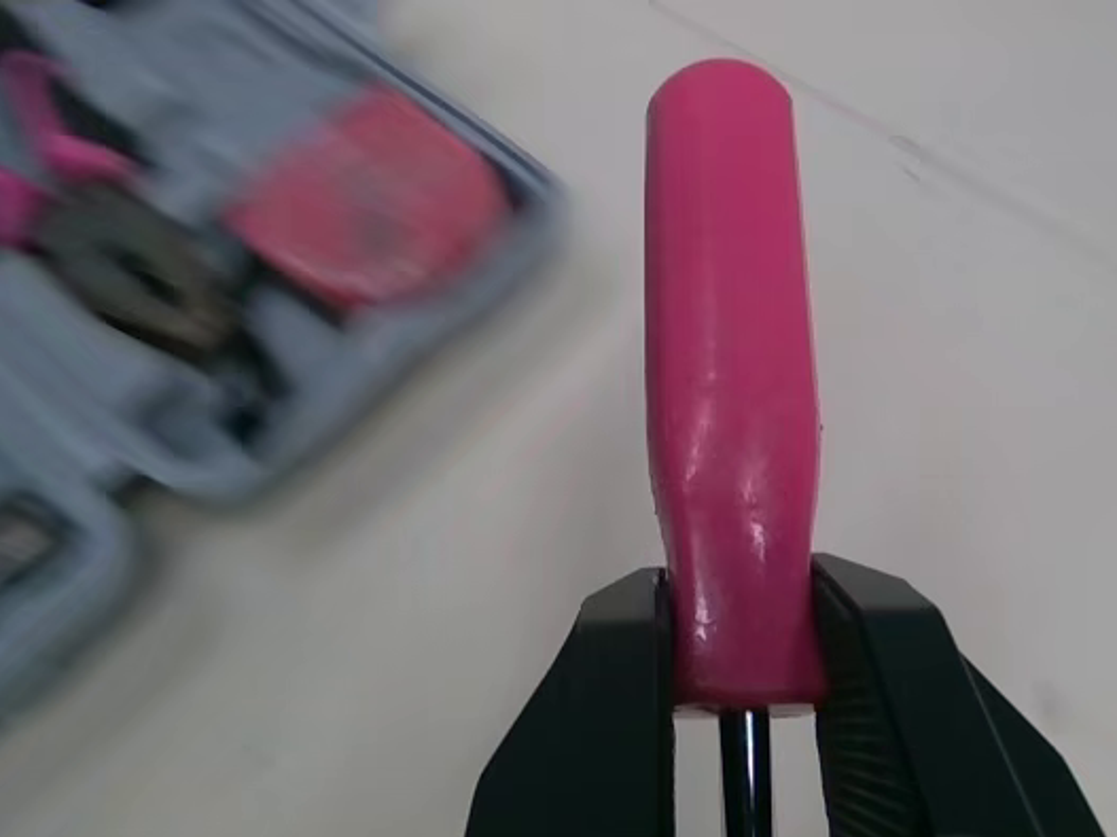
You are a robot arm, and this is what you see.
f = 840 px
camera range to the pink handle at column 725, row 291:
10.2 cm.
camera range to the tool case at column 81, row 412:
17.9 cm.
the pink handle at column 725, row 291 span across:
2.0 cm.
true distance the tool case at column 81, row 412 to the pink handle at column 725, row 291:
15.3 cm.
